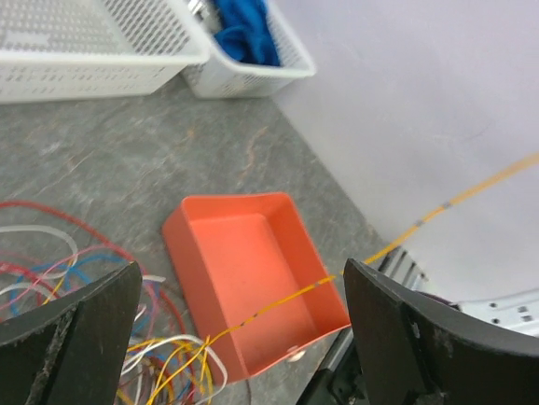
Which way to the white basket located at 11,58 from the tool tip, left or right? Left, no doubt.
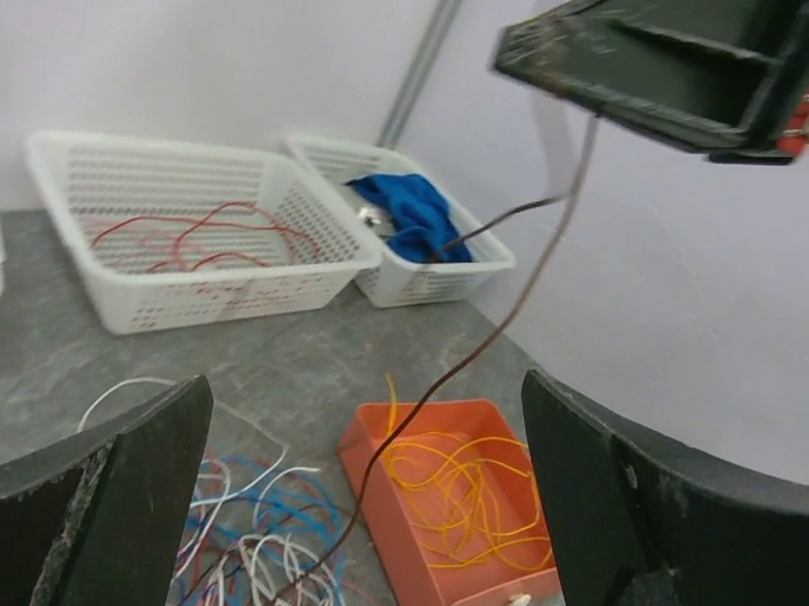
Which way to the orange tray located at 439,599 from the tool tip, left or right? Right, no doubt.
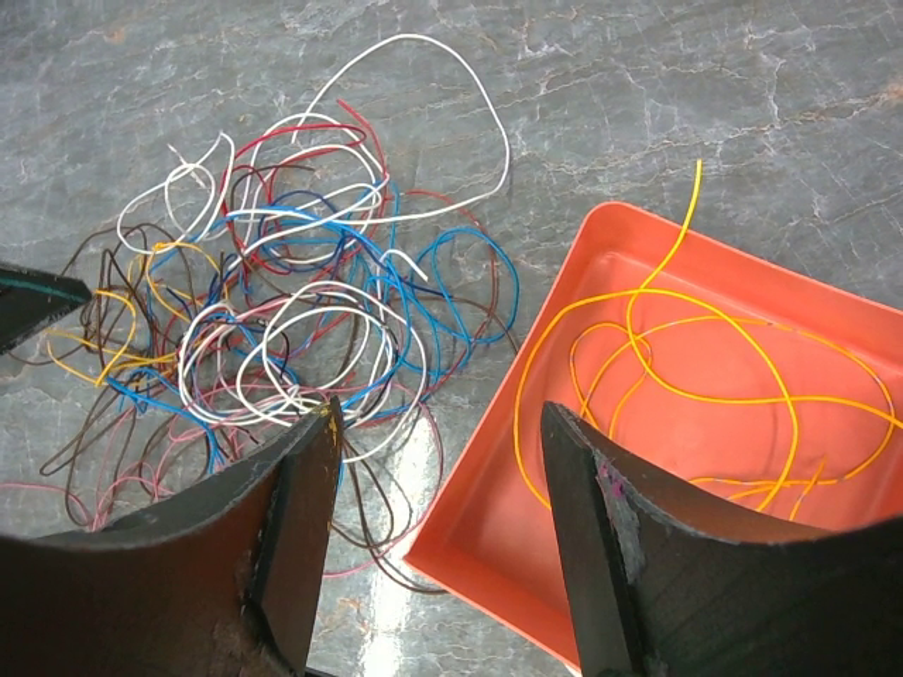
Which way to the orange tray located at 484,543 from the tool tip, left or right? Right, no doubt.
